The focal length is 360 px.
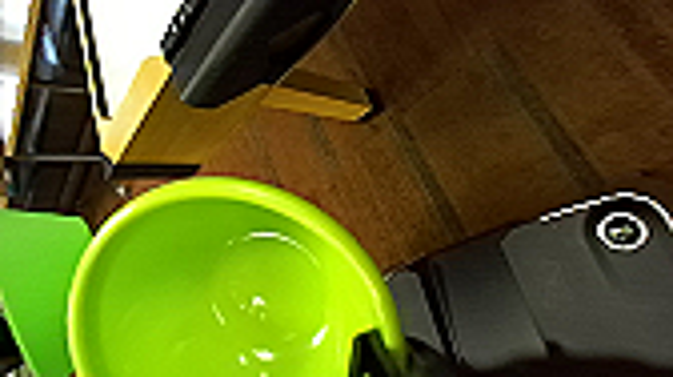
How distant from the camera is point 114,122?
51.0 centimetres

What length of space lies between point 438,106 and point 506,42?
225mm

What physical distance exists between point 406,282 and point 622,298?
1.162 feet

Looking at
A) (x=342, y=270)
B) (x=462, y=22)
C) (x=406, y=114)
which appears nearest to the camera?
(x=342, y=270)

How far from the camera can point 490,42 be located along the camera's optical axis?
0.916 metres

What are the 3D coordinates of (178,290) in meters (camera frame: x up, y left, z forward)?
(-0.048, 0.074, 0.169)

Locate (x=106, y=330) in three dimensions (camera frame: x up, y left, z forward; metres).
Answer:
(-0.061, 0.098, 0.154)

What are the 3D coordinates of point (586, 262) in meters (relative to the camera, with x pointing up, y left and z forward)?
(-0.110, -0.371, 0.533)

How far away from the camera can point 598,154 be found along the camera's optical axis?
0.781 metres

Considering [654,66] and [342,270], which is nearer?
[342,270]

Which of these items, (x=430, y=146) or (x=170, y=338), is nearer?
(x=170, y=338)

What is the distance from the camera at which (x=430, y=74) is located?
3.382 feet

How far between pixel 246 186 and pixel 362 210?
109.9cm

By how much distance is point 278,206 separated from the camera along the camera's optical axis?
0.445 feet

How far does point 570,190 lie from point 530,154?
119 millimetres

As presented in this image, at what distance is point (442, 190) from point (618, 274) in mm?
529

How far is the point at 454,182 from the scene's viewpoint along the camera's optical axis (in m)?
0.996

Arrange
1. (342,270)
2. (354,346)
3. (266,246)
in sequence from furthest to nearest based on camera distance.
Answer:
1. (266,246)
2. (342,270)
3. (354,346)

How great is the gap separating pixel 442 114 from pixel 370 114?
0.843 ft

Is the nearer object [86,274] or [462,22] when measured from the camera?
[86,274]

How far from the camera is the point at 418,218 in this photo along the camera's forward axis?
1.080 meters

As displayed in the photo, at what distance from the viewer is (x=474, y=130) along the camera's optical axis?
3.133 feet

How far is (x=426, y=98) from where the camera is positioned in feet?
3.427
